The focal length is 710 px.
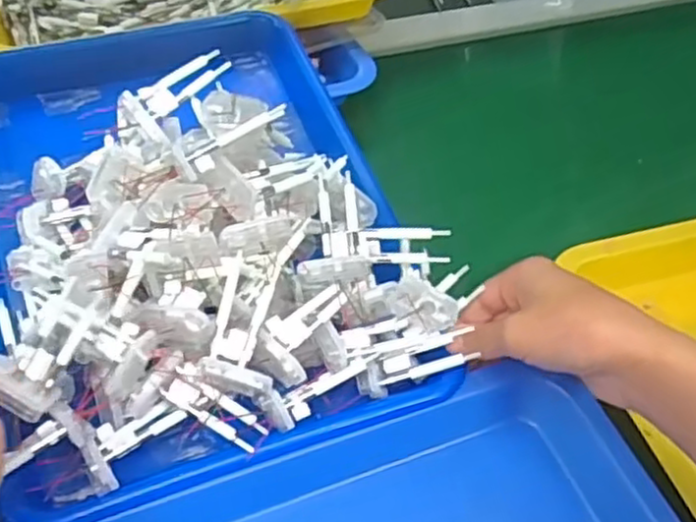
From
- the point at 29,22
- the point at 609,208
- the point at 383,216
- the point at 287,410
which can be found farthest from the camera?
the point at 609,208

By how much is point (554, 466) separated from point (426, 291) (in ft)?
0.40

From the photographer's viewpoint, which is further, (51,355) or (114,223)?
(114,223)

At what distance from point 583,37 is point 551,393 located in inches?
33.18

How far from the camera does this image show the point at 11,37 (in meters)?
0.54

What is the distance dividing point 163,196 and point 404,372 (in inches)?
6.20

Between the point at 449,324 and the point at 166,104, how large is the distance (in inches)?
7.96

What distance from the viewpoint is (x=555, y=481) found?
0.39m

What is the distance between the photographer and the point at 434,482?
0.40 m

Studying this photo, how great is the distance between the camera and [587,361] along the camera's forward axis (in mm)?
323

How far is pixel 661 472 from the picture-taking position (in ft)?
1.21

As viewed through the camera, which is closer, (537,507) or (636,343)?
(636,343)

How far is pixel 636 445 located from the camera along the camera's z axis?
37.6 cm

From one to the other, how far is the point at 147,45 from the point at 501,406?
14.08 inches

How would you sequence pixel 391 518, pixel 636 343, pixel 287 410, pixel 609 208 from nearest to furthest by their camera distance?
pixel 636 343, pixel 287 410, pixel 391 518, pixel 609 208

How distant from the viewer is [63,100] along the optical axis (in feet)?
1.64

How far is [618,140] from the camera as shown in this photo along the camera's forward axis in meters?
1.20

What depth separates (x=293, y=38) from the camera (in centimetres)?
52.5

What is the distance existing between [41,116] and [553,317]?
0.37 meters

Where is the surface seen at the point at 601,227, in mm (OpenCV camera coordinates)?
(451, -59, 1283)

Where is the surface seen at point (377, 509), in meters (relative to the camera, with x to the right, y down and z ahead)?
(0.016, 0.137, 0.391)

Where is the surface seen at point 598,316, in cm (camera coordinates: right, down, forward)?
(11.1, 2.5, 31.9)

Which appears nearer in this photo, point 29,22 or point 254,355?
point 254,355
